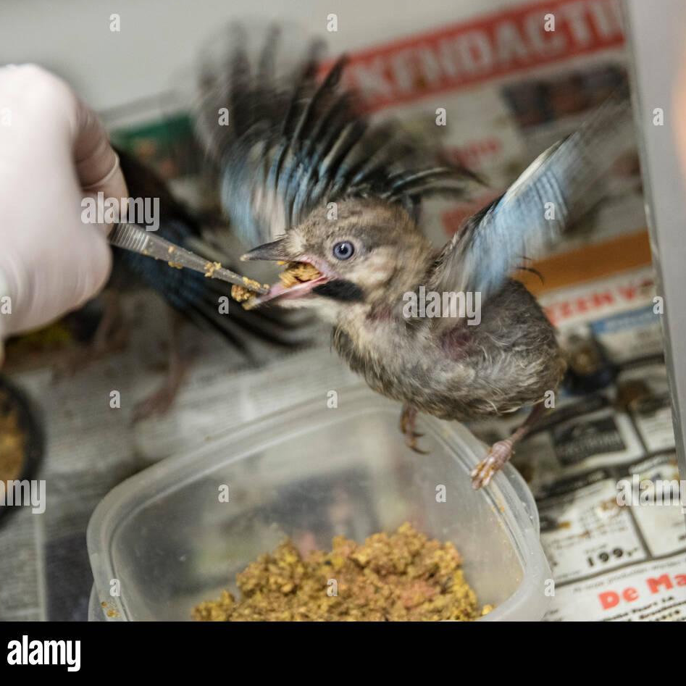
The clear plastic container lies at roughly 39 centimeters from the camera.
